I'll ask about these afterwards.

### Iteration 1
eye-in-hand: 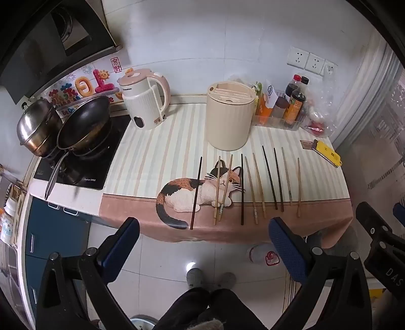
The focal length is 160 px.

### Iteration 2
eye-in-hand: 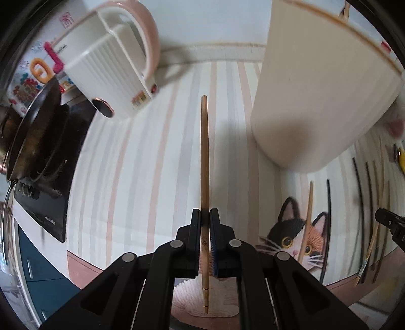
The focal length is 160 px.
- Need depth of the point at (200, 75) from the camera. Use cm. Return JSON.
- {"answer_cm": 27.5}
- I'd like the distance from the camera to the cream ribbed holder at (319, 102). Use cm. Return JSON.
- {"answer_cm": 8.8}
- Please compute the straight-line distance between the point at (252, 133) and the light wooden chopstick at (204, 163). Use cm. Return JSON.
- {"answer_cm": 12.6}
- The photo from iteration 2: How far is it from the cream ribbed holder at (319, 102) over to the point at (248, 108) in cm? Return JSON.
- {"answer_cm": 15.8}
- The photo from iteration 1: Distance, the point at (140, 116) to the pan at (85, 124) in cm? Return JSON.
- {"answer_cm": 31.3}
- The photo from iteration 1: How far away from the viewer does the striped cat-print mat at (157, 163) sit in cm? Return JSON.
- {"answer_cm": 47.5}
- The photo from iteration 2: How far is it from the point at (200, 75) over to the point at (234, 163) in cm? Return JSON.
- {"answer_cm": 20.6}
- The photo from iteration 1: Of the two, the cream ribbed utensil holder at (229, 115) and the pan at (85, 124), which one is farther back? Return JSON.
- {"answer": "pan"}
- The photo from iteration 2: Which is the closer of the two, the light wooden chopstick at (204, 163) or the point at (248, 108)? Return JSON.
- {"answer": "light wooden chopstick at (204, 163)"}
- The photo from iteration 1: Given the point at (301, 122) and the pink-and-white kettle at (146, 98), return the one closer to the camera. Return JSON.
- {"answer": "pink-and-white kettle at (146, 98)"}
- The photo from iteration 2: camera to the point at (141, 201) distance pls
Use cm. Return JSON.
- {"answer_cm": 20.9}
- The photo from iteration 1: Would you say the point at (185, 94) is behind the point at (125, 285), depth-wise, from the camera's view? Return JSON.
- {"answer": false}
